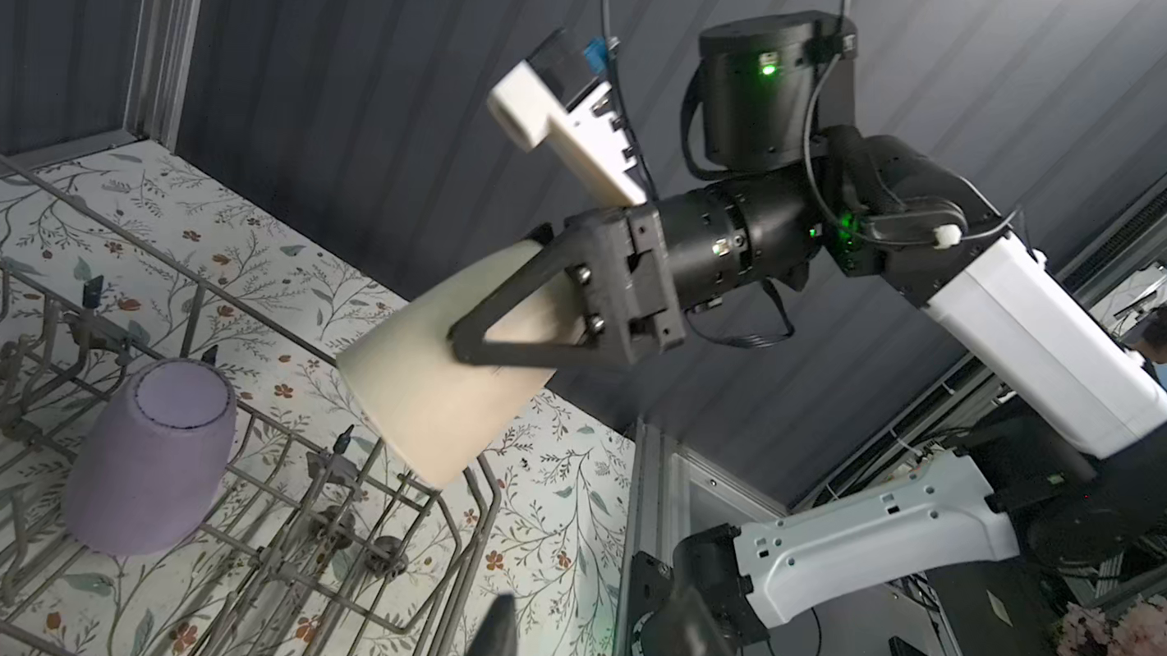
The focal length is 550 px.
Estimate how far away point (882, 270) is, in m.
0.296
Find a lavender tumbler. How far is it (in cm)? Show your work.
Pixel: (157, 447)
Edge pixels: (112, 554), (196, 361)
Size in pixels = √((196 − 112)² + (554 − 361)²) = 210 px
Actual size ≈ 12.1 cm
Depth = focal length × actual size / size in pixels = 550 × 12.1 / 210 = 31.7 cm
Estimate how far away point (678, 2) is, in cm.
56.3
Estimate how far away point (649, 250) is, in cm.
24.9
